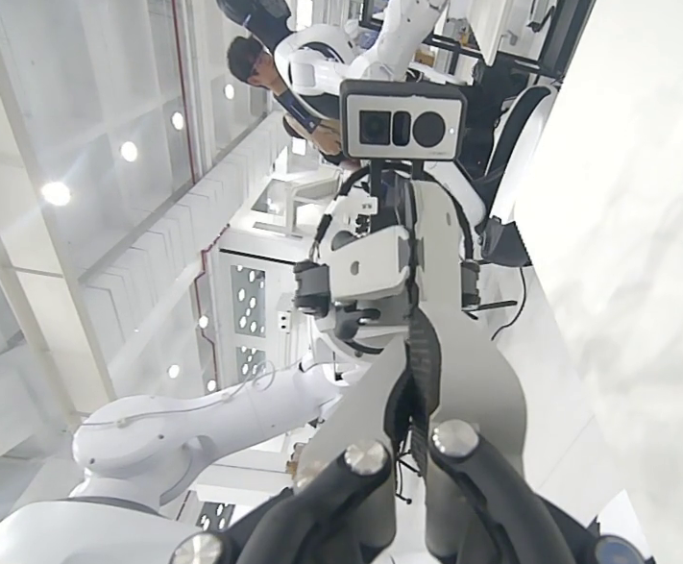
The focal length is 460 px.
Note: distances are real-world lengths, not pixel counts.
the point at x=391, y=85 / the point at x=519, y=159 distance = 1.6 m.
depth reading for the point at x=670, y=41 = 0.3 m.
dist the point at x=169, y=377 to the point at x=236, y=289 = 1.4 m.
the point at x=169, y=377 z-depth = 5.9 m.
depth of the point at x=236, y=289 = 5.9 m.
